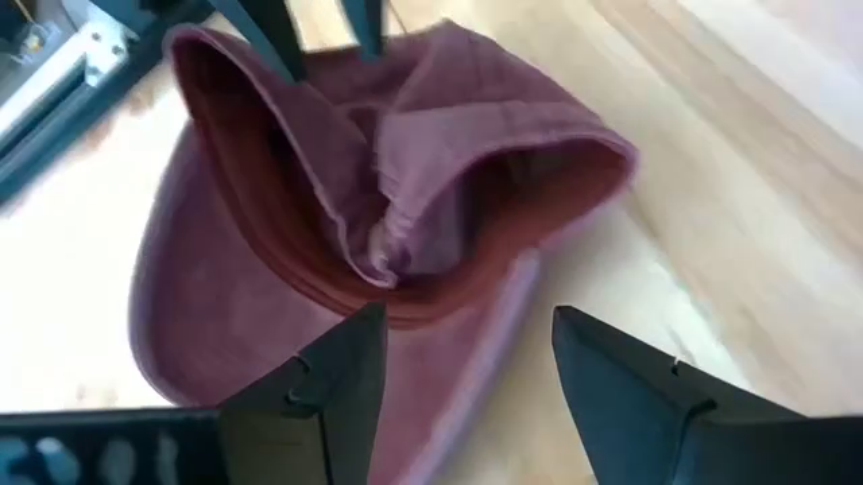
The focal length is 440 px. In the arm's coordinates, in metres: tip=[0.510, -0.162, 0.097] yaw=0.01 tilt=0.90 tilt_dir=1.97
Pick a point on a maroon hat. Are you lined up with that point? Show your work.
Maroon hat: pixel (468, 134)
Spot straight below the gripper: (541, 370)
Error right in the picture ≈ 0.001 m
Error up in the picture ≈ 0.060 m
Picture right, in the arm's axes = (cos(yaw), sin(yaw)) = (cos(0.01), sin(0.01)) = (1.000, 0.010)
Picture up, in the arm's axes = (-sin(yaw), cos(yaw)) = (-0.010, 1.000)
Move = error right × picture right + error up × picture up = 0.001 × (1.000, 0.010) + 0.060 × (-0.010, 1.000) = (0.000, 0.060) m
Goal = tip + move = (0.510, -0.162) + (0.000, 0.060) = (0.510, -0.102) m
Distance to move = √(0.000² + 0.060²) = 0.060 m
Lined up (within 0.02 m)? 0.060 ≥ 0.02, so no
